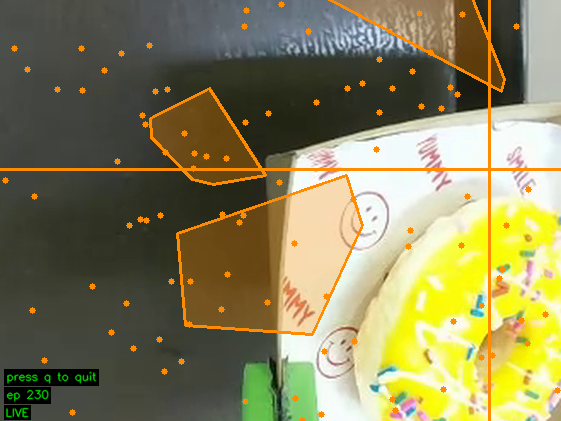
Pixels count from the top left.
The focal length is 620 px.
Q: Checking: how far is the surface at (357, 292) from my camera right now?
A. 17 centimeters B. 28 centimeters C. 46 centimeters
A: A. 17 centimeters
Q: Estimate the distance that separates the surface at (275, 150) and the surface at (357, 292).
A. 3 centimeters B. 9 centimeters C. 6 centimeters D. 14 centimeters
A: B. 9 centimeters
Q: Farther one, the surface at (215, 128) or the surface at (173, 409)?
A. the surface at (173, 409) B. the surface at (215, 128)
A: A. the surface at (173, 409)
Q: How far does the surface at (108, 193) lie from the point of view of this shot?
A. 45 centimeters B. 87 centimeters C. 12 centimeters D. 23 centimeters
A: D. 23 centimeters
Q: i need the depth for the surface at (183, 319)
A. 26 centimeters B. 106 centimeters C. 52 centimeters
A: A. 26 centimeters
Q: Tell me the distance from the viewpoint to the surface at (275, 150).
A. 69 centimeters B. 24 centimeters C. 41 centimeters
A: B. 24 centimeters
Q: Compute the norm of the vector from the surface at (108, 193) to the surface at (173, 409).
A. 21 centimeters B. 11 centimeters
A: B. 11 centimeters
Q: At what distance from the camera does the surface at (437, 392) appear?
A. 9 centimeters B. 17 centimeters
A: B. 17 centimeters
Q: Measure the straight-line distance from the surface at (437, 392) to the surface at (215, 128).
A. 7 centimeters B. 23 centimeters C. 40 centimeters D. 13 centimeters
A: D. 13 centimeters
